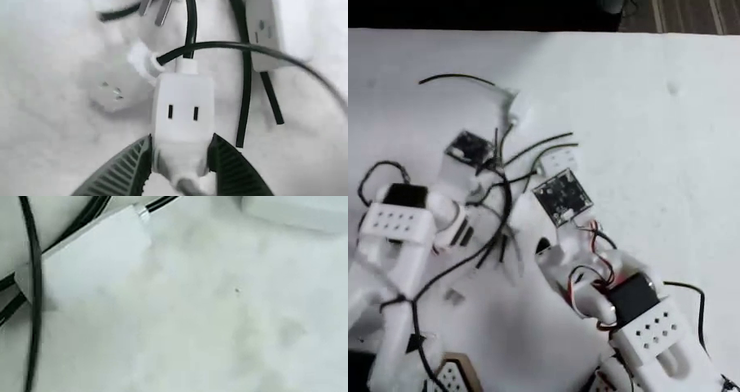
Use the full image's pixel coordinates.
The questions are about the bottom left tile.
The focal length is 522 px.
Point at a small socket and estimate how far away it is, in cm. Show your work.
Position in the image: (92, 253)
Endpoints: (80, 229), (114, 283)
Size in the image = √((114 − 80)² + (283 − 229)²) = 64 px
True size ≈ 2.4 cm
Distance = focal length × true size ÷ size in the image = 522 × 2.4 ÷ 64 = 19.6 cm
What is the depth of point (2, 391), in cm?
20.5
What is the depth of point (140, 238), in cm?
19.8
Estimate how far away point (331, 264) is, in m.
0.220
